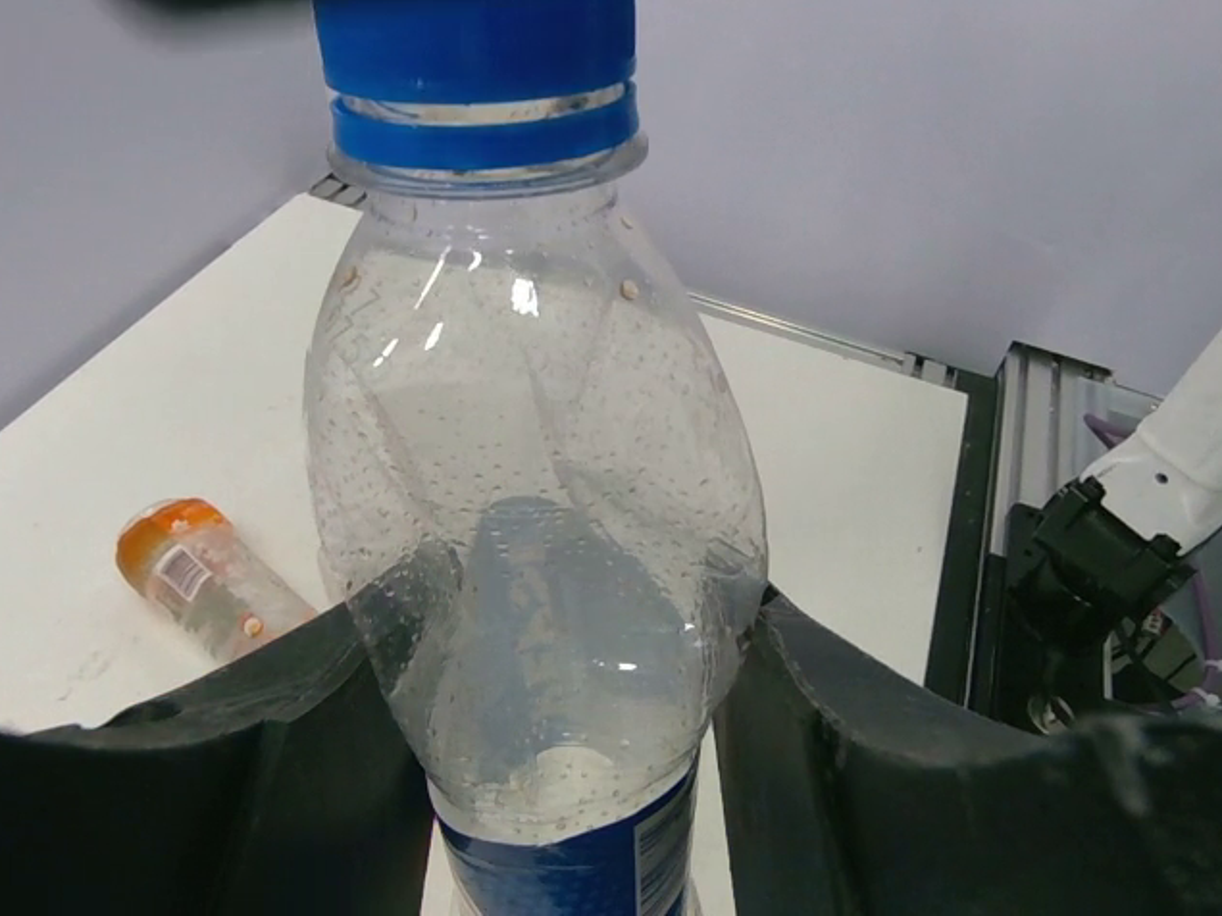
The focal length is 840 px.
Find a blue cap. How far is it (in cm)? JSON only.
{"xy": [422, 49], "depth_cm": 6.7}
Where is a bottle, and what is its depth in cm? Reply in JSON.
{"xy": [541, 510], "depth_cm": 8.6}
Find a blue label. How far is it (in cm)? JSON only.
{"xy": [609, 872], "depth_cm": 10.7}
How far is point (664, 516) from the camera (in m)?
0.093
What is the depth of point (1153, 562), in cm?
46.5
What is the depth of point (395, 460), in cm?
8.2
